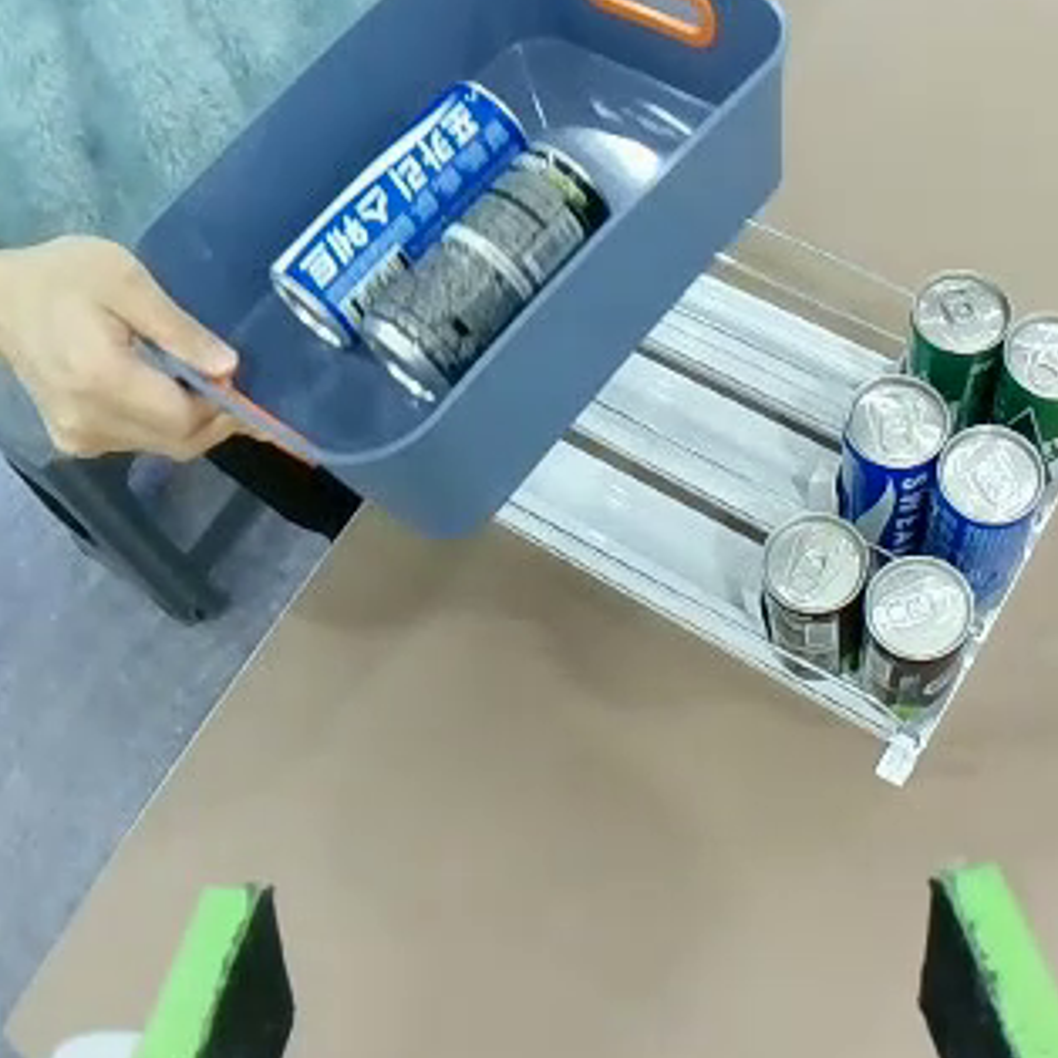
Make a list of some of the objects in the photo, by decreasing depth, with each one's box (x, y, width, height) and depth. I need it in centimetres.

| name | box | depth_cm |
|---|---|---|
| white can rack | [499, 226, 505, 559] | 73.3 |
| green can | [906, 270, 105, 158] | 59.2 |
| blue can | [836, 374, 114, 182] | 57.1 |
| black can | [761, 516, 112, 158] | 56.7 |
| blue can | [273, 81, 256, 266] | 56.0 |
| blue can | [930, 425, 118, 185] | 55.2 |
| black can | [863, 556, 111, 158] | 55.2 |
| black can | [364, 148, 246, 253] | 53.9 |

